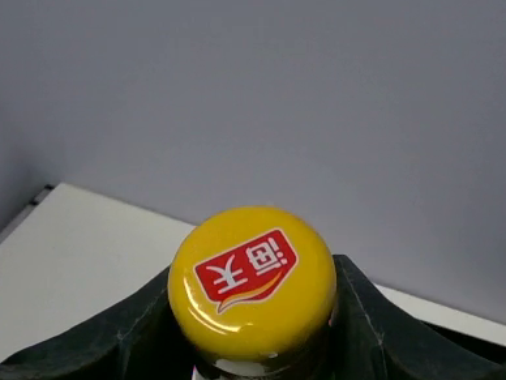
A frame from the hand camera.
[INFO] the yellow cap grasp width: 3.3 centimeters
